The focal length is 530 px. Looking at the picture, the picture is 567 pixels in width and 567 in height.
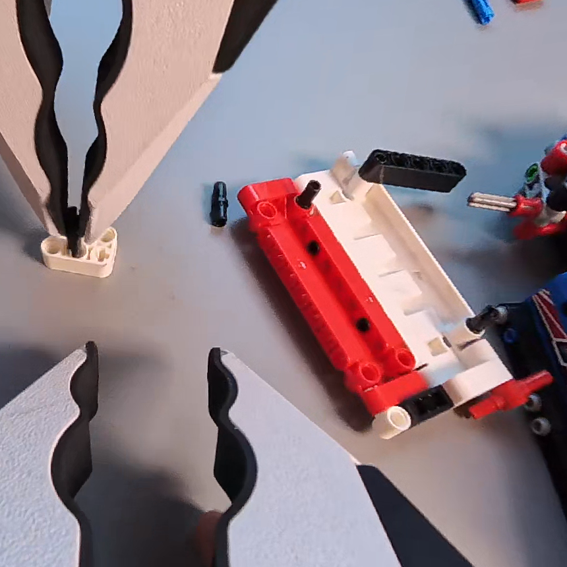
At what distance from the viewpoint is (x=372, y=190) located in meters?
0.214

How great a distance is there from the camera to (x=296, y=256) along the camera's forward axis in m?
0.187

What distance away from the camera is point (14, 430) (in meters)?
0.088

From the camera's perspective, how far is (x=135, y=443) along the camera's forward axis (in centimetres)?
14.8

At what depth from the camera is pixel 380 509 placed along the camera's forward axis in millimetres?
84

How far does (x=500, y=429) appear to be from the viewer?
0.614ft

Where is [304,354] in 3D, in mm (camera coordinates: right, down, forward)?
(6, 25, 182)

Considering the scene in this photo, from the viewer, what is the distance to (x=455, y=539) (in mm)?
162

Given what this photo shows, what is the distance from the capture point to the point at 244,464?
0.093 meters

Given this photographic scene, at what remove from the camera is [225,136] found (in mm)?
222
